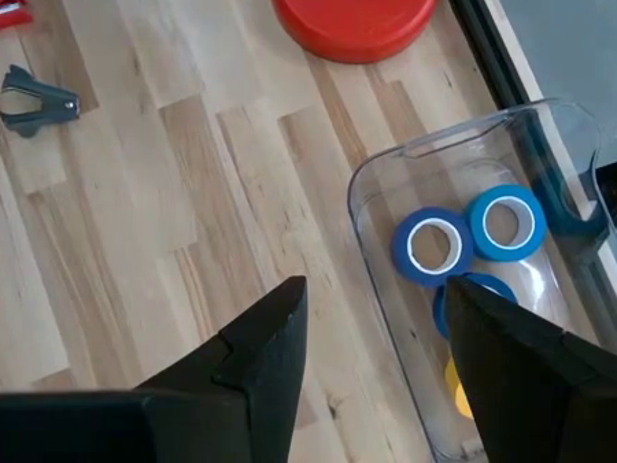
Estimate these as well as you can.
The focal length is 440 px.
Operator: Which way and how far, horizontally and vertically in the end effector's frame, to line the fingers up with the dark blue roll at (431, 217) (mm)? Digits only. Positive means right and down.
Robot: (+61, +66)
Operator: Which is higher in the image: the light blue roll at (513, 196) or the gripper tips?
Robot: the light blue roll at (513, 196)
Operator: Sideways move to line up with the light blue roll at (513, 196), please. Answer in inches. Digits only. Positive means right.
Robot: +5.0
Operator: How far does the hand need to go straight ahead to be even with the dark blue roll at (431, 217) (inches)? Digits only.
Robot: 9.0
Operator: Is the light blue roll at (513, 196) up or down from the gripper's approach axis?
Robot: down
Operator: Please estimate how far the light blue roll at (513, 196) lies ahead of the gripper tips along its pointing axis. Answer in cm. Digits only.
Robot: 24.0
